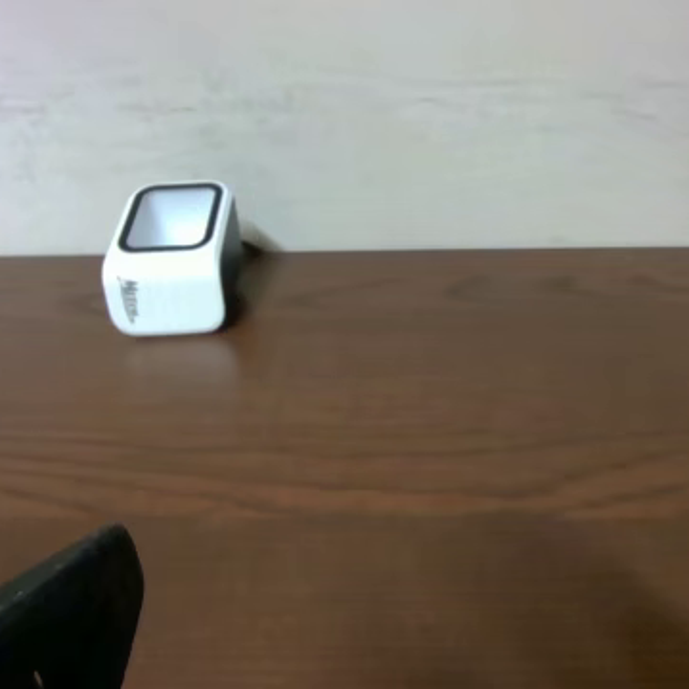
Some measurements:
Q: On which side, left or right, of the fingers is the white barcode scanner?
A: Left for the white barcode scanner.
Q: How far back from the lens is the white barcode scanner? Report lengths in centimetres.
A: I'd estimate 45.8 cm.
